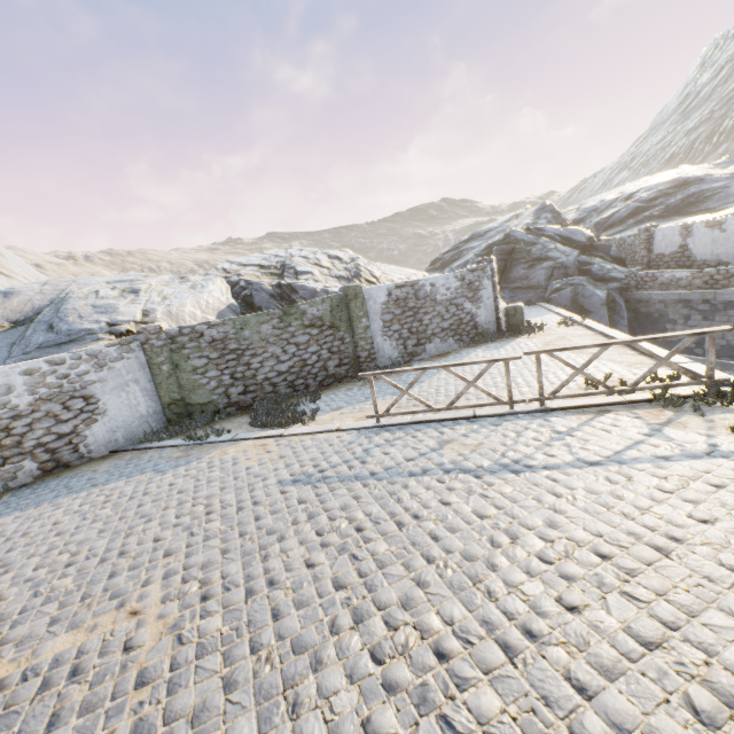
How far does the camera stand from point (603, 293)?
19.8 meters

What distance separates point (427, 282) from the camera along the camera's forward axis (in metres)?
13.7

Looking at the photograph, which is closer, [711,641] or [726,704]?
[726,704]

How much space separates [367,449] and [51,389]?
8.51 m

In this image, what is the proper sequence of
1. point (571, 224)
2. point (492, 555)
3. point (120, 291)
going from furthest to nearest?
1. point (571, 224)
2. point (120, 291)
3. point (492, 555)

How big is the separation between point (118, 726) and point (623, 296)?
79.3 ft

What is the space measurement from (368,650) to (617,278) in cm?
2299

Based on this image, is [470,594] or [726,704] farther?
[470,594]

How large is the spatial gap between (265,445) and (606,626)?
23.1 ft

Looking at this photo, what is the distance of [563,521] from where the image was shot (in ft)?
14.5

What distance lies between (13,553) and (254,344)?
7124mm

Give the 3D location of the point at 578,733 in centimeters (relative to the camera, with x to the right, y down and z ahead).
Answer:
(144, 249, 249)

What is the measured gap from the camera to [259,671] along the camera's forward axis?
3344 millimetres

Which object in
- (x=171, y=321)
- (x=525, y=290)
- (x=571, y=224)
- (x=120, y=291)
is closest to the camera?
(x=171, y=321)

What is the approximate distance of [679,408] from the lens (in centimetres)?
650

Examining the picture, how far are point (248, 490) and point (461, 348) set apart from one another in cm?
1024

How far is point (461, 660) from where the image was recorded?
310cm

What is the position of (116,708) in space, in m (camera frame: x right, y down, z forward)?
(-2.24, 3.04, 3.27)

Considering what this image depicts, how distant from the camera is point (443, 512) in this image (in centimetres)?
502

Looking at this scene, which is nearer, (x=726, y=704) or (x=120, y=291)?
(x=726, y=704)

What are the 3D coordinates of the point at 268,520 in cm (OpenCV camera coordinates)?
(-151, 235, 564)

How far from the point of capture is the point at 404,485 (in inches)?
230

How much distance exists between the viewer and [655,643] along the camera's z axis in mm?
2932
